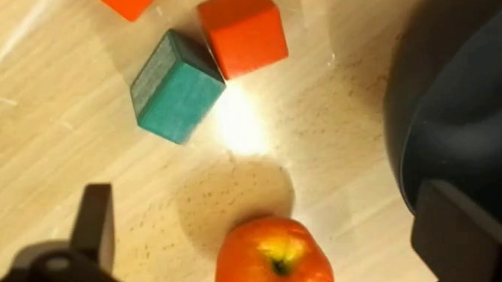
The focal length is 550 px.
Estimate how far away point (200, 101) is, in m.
0.261
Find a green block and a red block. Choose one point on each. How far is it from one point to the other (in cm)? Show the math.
Green block: pixel (179, 81), depth ≈ 25.3 cm
Red block: pixel (239, 14), depth ≈ 24.8 cm
Offset in the image plane ≈ 4.0 cm
Depth offset = 25.3 - 24.8 = 0.5 cm
Straight-line distance = √(offset in the image plane² + depth offset²) = √(4.0² + 0.5²) = 4.0 cm
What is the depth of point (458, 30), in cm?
24.6
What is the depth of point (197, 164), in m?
0.331
